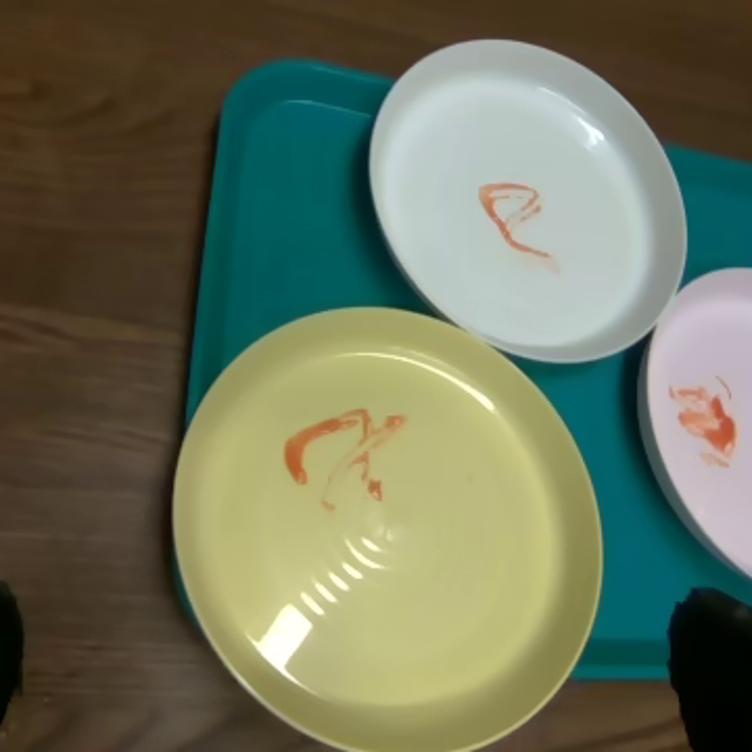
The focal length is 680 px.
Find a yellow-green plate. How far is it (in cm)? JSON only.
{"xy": [389, 521], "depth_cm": 29.3}
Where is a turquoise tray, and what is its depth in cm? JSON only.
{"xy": [295, 262], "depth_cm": 33.6}
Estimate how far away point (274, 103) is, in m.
0.362
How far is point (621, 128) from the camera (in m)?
0.386
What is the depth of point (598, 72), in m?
0.448
